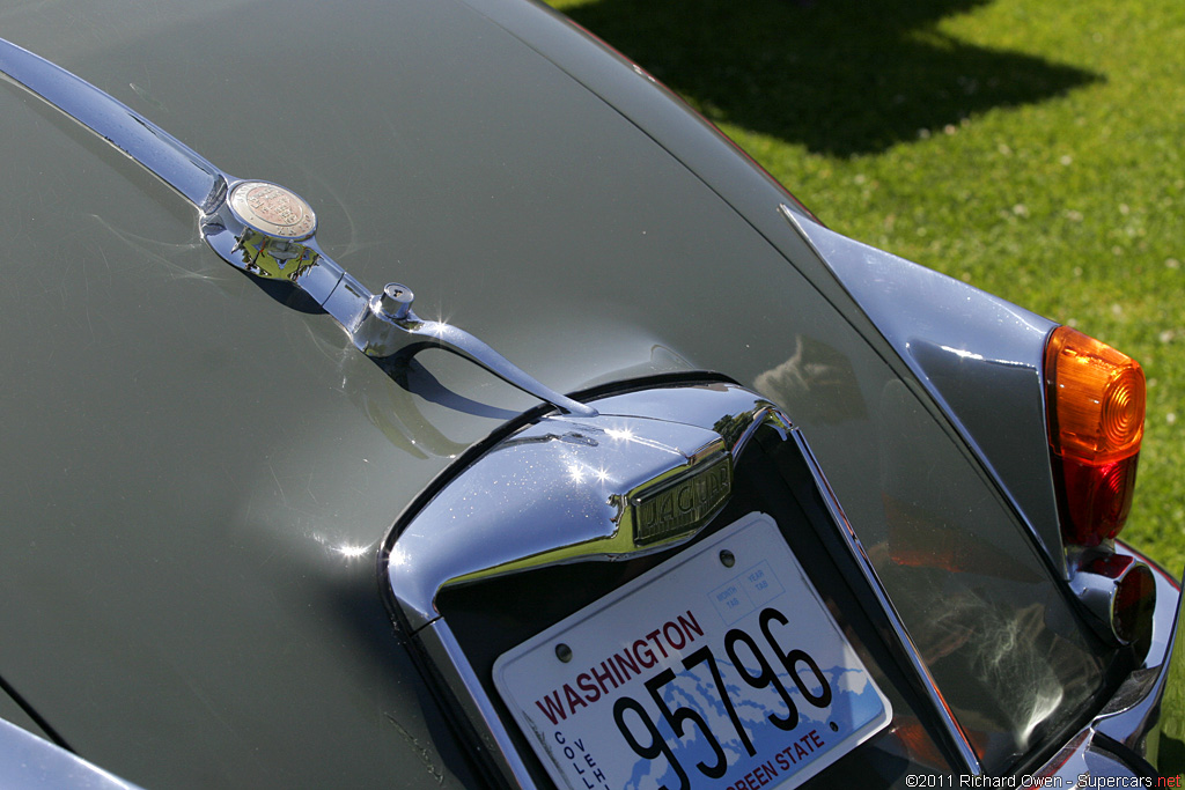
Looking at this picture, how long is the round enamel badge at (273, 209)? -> Approximately 5.5 cm.
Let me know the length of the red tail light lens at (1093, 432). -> around 14.3 cm
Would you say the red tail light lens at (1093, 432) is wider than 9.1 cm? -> No
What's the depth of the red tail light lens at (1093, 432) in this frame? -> Roughly 107.5 cm.
